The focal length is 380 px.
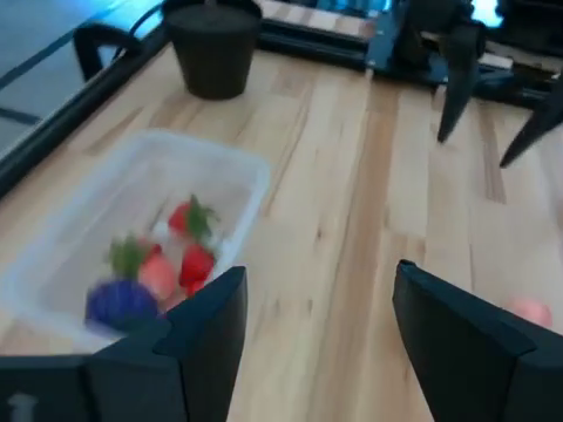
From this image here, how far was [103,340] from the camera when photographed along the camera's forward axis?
202 mm

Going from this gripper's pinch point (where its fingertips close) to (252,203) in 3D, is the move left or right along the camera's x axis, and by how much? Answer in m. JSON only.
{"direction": "left", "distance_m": 0.031}

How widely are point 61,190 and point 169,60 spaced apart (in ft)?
0.881

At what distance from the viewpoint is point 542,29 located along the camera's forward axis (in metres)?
0.265

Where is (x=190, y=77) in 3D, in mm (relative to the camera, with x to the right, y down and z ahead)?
(-113, -166, 475)

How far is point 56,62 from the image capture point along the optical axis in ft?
6.943

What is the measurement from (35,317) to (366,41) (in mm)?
570

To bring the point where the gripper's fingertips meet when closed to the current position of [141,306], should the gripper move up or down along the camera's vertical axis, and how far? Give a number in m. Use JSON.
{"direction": "down", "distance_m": 0.044}

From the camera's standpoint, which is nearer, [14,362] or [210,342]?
[14,362]

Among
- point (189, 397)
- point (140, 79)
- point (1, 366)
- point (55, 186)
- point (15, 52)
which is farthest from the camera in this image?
point (15, 52)

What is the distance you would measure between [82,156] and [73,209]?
0.263 feet

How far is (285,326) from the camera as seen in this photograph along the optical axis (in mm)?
301

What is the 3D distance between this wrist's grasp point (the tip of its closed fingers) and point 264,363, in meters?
0.196

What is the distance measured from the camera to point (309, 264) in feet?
1.121

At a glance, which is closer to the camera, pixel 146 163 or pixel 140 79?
pixel 146 163

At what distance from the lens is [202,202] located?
37.8 centimetres

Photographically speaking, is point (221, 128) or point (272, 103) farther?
point (272, 103)

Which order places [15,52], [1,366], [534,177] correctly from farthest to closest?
[15,52], [534,177], [1,366]

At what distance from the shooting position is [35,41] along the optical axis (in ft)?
7.356

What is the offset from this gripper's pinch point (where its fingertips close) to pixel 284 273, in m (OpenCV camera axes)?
(-0.008, 0.035, 0.224)

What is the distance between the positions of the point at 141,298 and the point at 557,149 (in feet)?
1.721

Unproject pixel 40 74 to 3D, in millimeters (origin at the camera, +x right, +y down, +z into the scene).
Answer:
(-1288, -730, 2024)

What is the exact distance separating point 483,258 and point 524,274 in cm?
3.8

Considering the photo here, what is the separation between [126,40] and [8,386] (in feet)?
1.877

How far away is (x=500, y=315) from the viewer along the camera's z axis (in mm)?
72

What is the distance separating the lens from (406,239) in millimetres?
369

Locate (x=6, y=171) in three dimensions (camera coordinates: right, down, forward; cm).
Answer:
(-26.3, -3.8, 36.1)
